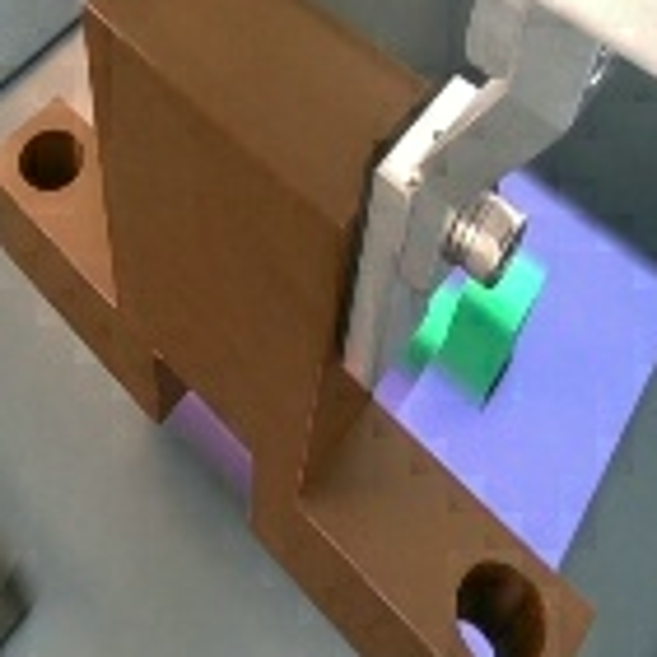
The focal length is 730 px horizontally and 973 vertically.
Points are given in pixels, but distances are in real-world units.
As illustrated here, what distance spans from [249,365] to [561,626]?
0.08m

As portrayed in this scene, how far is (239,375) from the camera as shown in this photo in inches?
6.10

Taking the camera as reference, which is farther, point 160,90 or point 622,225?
point 622,225

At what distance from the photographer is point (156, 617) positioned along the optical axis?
15.37 inches

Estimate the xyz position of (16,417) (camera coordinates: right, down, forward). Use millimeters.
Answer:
(-194, 41, 428)

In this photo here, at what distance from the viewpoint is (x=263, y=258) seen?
0.13 meters

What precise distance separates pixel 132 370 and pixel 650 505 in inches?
14.70

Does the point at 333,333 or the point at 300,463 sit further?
the point at 300,463

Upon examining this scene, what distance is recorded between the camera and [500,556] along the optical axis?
170 mm

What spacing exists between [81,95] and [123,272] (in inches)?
16.85

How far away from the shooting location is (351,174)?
0.11 m

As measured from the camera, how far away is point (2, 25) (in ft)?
1.77

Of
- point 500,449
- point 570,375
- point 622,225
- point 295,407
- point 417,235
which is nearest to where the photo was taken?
point 417,235

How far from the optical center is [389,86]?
123 millimetres

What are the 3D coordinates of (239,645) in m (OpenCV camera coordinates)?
(-0.048, 0.130, 0.392)

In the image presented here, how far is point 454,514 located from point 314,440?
0.127ft

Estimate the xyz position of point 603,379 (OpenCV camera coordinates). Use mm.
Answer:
(152, 22, 437)

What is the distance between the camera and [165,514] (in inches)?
16.43

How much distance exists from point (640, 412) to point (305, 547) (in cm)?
38.0

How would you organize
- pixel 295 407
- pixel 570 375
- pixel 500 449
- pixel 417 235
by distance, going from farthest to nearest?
1. pixel 570 375
2. pixel 500 449
3. pixel 295 407
4. pixel 417 235

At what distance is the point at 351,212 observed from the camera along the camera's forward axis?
0.364 ft
